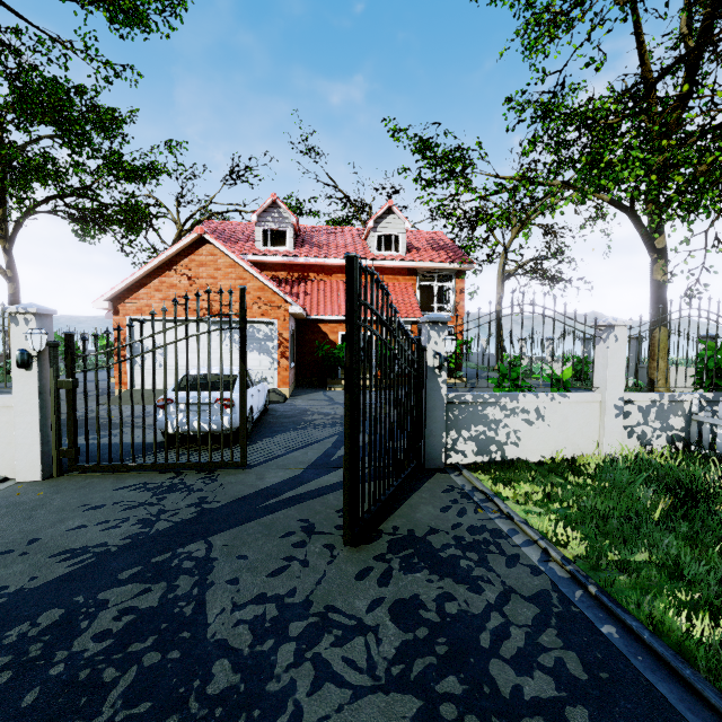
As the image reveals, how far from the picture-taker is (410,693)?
7.18ft

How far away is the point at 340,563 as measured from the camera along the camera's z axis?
346 centimetres

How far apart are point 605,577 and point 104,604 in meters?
4.22

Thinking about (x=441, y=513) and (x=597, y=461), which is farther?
(x=597, y=461)

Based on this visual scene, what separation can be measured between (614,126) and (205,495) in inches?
832

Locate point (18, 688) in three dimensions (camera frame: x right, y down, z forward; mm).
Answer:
(-2067, 1979, 2180)

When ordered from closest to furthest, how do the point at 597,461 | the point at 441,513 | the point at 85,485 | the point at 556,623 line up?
the point at 556,623 → the point at 441,513 → the point at 85,485 → the point at 597,461

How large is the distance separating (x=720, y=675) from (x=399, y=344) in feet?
12.8

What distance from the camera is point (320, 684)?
7.34 ft

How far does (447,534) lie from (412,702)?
1996mm

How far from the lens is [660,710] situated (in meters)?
2.13

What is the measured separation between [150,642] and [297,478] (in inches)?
121

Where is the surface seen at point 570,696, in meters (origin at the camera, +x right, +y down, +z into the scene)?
(1.27, 2.03, 2.19)

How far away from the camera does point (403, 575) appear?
10.8ft

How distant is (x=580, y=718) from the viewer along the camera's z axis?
6.76 ft

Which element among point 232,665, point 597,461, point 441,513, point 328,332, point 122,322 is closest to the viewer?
point 232,665

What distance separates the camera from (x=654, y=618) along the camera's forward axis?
2.76 m

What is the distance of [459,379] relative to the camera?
19297 millimetres

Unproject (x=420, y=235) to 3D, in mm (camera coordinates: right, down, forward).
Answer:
(3786, -8041, 23078)

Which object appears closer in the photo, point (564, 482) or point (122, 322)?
point (564, 482)

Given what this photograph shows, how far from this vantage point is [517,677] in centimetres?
230

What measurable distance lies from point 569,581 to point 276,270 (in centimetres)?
1814
